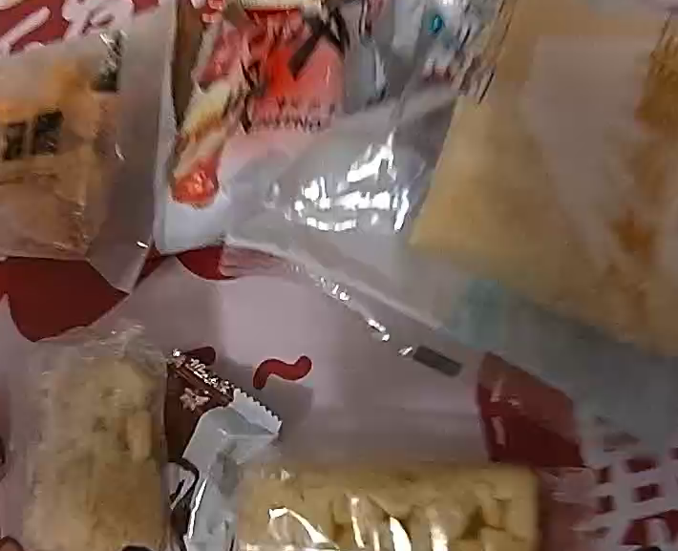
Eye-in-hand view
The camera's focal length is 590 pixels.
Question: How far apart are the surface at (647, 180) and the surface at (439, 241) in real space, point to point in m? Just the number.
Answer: 0.060

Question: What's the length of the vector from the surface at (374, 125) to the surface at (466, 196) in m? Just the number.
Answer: 0.031

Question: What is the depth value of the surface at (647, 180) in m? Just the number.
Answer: 0.137

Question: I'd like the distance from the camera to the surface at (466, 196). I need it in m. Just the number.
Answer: 0.132

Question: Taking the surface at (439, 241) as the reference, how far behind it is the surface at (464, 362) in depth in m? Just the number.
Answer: 0.040

